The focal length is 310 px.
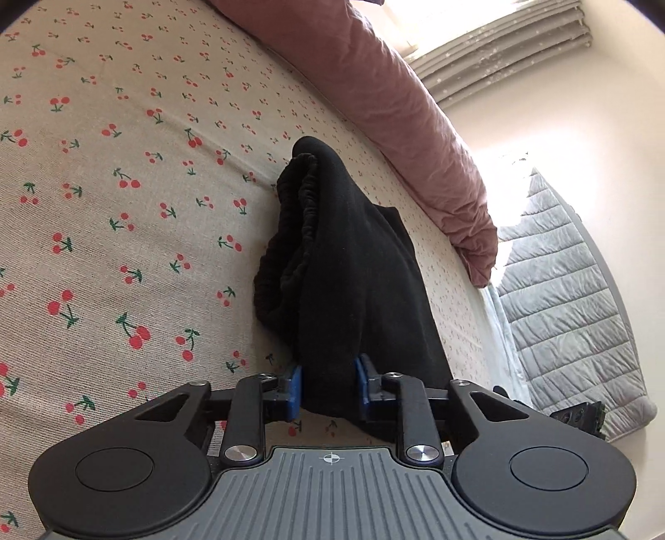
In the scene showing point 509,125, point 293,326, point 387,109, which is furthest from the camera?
point 509,125

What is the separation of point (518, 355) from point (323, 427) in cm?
123.7

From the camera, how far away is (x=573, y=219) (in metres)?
1.249

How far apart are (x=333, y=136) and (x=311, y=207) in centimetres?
33.0

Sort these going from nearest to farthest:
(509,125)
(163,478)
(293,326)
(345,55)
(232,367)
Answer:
(163,478) < (232,367) < (293,326) < (345,55) < (509,125)

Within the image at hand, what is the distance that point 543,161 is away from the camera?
1496 mm

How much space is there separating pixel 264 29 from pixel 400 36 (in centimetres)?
210.1

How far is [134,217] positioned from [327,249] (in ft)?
0.344

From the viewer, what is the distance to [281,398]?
0.309 feet

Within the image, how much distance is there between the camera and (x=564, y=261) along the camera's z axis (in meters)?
1.191

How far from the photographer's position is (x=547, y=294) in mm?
1170

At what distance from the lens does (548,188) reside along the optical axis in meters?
1.399

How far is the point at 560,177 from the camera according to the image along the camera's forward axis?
1.391 meters

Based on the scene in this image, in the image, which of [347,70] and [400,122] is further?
[400,122]

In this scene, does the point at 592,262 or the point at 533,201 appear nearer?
the point at 592,262

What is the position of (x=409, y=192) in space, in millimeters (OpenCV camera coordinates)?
(194, -241, 754)

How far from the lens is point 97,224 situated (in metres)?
0.117

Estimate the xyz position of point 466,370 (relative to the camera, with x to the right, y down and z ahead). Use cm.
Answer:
(24.8, 15.6, 53.0)

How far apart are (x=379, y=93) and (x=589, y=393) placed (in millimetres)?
1302

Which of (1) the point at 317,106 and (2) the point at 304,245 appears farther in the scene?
(1) the point at 317,106

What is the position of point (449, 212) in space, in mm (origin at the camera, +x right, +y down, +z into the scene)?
(348, -222, 867)

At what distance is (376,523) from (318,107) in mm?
540

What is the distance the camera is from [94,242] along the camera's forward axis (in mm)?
113
